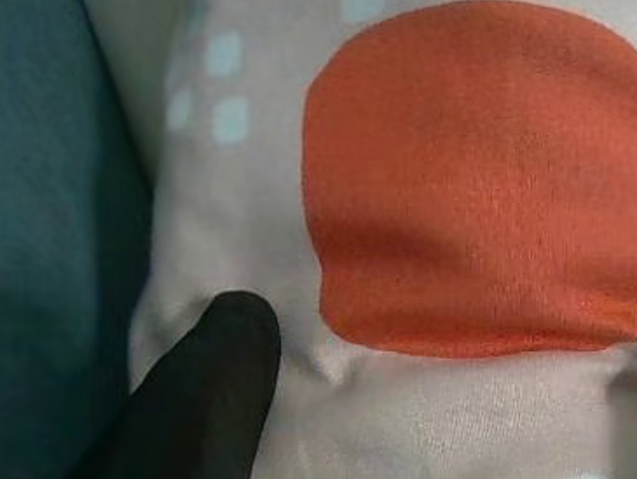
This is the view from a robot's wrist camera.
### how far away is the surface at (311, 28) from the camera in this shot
0.111 meters

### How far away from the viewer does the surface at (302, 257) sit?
0.105 meters

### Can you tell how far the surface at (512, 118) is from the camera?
0.094 meters

